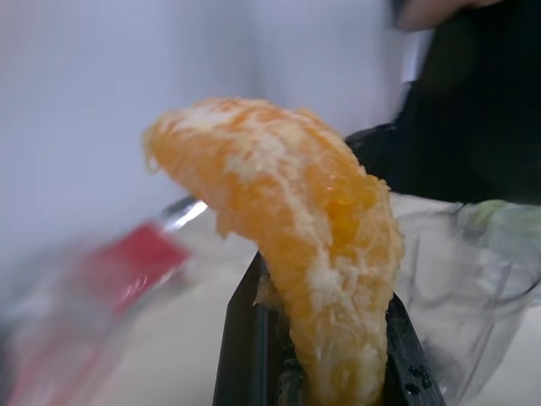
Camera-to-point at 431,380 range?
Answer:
~5.5cm.
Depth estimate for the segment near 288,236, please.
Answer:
~5.7cm.
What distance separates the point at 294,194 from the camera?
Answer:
~6.0cm.
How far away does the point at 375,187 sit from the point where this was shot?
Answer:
~6.6cm.
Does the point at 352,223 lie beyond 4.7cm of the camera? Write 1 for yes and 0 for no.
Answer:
1
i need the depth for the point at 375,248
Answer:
~6.1cm.
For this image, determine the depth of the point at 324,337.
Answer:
~5.5cm.
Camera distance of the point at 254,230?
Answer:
~6.1cm.
